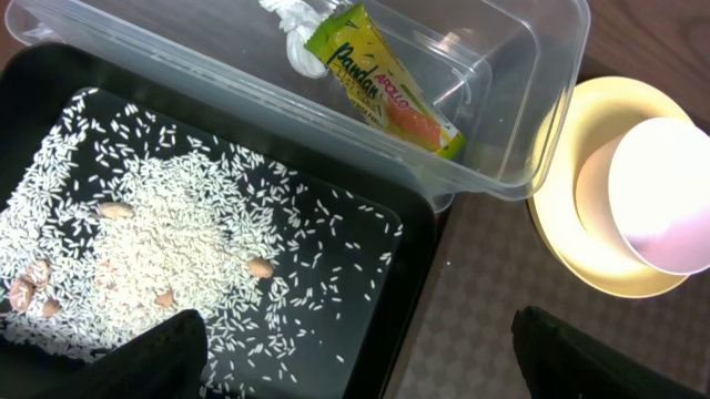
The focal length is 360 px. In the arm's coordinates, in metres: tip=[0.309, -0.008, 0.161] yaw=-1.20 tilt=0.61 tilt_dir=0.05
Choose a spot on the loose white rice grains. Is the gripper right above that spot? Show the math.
Loose white rice grains: at (145, 239)
Spot straight below the gripper: (303, 273)
Gap right in the image ~ -0.105 m
Gap up in the image ~ 0.023 m
Image right, in the arm's axes = (cos(yaw), sin(yaw)) = (cos(-1.20), sin(-1.20)) = (0.362, -0.932)
Image up, in the arm's axes = (-sin(yaw), cos(yaw)) = (0.932, 0.362)
Move = gap right * image right + gap up * image up = -0.105 * (0.362, -0.932) + 0.023 * (0.932, 0.362) = (-0.017, 0.106) m
New position = tip + move = (0.309, -0.008) + (-0.017, 0.106) = (0.292, 0.098) m
Distance to move = sqrt((-0.017)**2 + 0.106**2) = 0.107 m
Lined up (within 0.02 m)? 0.107 >= 0.02, so no
